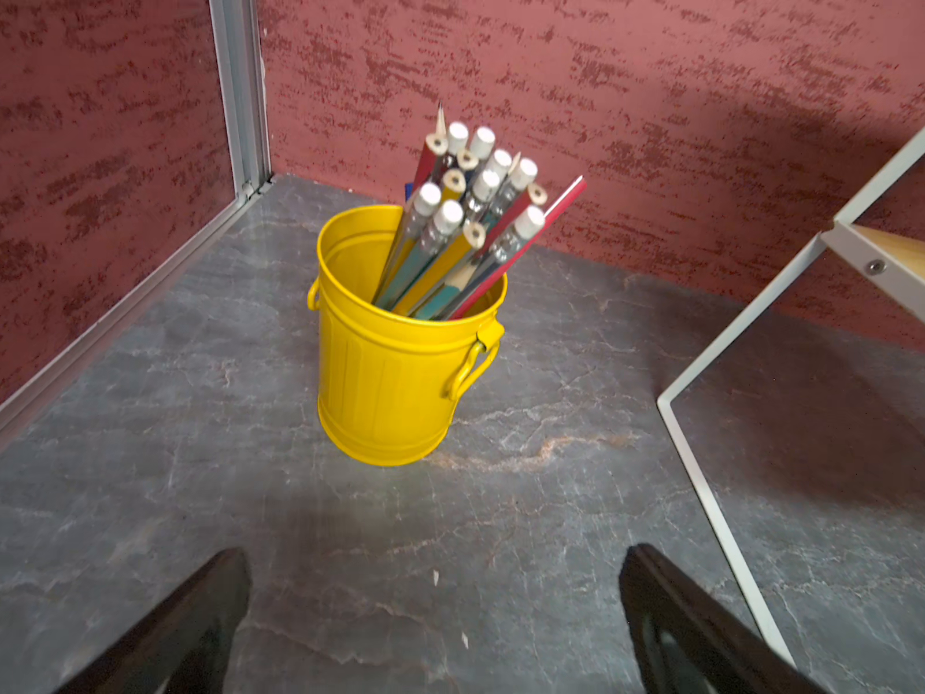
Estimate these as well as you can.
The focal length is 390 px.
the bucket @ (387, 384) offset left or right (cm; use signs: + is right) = -2.3
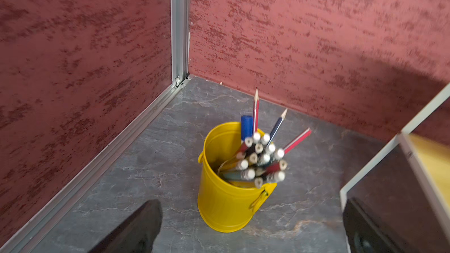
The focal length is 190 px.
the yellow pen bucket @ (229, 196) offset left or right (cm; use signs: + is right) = -2.6
